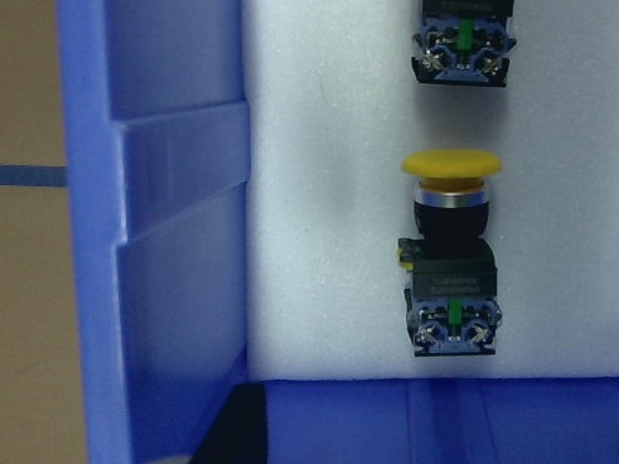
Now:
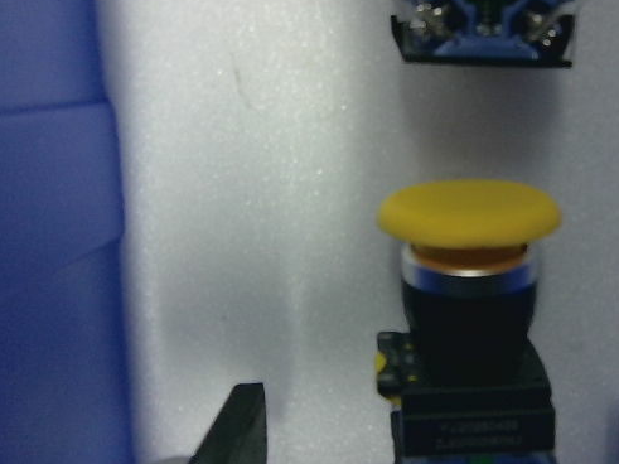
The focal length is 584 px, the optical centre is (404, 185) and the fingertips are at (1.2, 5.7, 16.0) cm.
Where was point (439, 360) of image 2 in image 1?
[433, 245]
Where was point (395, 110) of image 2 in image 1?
[411, 108]
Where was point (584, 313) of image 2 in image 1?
[521, 231]
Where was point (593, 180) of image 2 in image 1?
[526, 151]
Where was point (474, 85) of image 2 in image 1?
[456, 95]
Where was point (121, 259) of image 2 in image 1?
[247, 192]
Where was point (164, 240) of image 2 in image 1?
[274, 181]
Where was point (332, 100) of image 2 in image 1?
[375, 102]
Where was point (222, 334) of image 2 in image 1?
[304, 239]
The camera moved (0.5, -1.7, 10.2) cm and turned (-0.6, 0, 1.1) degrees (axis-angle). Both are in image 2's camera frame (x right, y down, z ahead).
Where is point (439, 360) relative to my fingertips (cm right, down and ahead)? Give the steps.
In image 1: (433, 245)
Lens distortion: small
With the camera's turn undone = (433, 245) rotated by (0.6, 0, -1.1) degrees = (434, 238)
Shift in y = 238 - 360 = -122 px
Pixels from centre = 238 - 185 = 53 px
Depth = (focal length * move down - pixels from centre * move ahead) / shift = (584 * (-1.7) - 53 * 10.2) / (-122) = (-992.8 - 540.6) / (-122) = -1533.4 / (-122) = 12.6 cm
Right of the camera = (x - centre x) * depth / focal length = (439 - 404) * 12.6 / 584 = 0.8 cm
Down from the camera = (y - centre y) * depth / focal length = (360 - 185) * 12.6 / 584 = 3.8 cm
From the fingertips = (right, down, depth) - fingertips = (0.8, 3.8, 12.6) - (1.2, 5.7, 16.0) = (-0.4, -1.9, -3.4) cm
Would the fingertips close on that exact spot? no
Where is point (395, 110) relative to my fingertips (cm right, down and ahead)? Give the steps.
In image 1: (411, 108)
Lens distortion: small, but the point shifts too little to triangulate reliably
Estimated depth: about 14.2 cm
Right of the camera = (x - centre x) * depth / focal length = (395 - 404) * 14.2 / 584 = -0.2 cm
Down from the camera = (y - centre y) * depth / focal length = (110 - 185) * 14.2 / 584 = -1.8 cm
From the fingertips = (right, down, depth) - fingertips = (-0.2, -1.8, 14.2) - (1.2, 5.7, 16.0) = (-1.4, -7.5, -1.8) cm
Would the fingertips close on that exact spot? no
